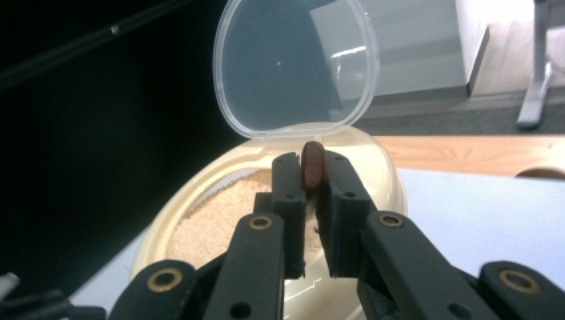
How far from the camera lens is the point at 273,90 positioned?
247 millimetres

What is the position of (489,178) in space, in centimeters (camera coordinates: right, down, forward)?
(23.2, 2.1, 32.2)

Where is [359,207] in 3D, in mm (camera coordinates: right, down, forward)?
(20, 13, 77)

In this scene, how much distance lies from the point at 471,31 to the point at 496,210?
175.0 cm

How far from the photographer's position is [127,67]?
109.8 centimetres

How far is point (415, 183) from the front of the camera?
1.190ft

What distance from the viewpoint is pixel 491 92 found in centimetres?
156.0

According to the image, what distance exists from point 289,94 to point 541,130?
144.6 centimetres

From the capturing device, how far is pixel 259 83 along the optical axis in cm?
25.5

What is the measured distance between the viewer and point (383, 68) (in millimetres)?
1788

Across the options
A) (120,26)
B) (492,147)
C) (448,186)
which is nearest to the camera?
(448,186)

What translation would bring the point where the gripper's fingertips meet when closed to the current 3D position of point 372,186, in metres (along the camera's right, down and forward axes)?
(0.044, 0.009, 0.058)

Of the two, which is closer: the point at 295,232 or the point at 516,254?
the point at 295,232

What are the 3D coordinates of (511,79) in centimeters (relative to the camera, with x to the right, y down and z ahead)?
(125.4, -43.9, 157.3)

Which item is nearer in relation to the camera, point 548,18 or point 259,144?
point 259,144

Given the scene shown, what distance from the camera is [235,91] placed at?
0.916ft

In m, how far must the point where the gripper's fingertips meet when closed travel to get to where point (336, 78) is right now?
0.112

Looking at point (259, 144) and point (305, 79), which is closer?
point (305, 79)

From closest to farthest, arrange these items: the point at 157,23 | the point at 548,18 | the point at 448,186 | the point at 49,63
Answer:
1. the point at 448,186
2. the point at 49,63
3. the point at 157,23
4. the point at 548,18

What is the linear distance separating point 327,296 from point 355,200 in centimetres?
7.5

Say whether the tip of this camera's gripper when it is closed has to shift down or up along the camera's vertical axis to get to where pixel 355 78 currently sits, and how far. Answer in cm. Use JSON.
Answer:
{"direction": "up", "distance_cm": 6.0}

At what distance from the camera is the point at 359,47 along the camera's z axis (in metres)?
0.180

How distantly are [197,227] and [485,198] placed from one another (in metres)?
0.291

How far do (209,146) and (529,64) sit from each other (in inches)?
70.60

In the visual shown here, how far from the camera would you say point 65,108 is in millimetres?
975

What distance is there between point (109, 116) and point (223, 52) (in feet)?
3.261

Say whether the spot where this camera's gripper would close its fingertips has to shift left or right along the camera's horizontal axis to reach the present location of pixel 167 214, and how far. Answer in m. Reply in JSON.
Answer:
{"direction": "left", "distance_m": 0.107}
